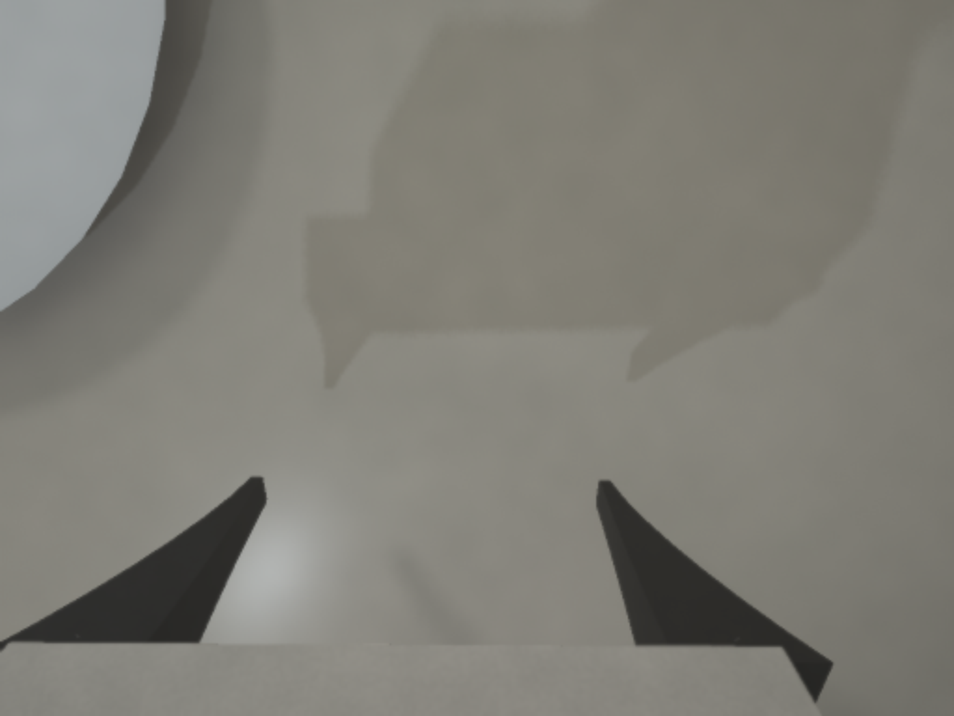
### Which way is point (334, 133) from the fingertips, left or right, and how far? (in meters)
left by 0.030m

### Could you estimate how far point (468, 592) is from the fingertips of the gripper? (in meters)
0.072m

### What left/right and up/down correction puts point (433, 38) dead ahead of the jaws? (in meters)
right by 0.001m; up by 0.121m

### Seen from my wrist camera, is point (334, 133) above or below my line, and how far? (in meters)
up by 0.095m

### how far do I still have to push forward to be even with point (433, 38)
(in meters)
0.059m

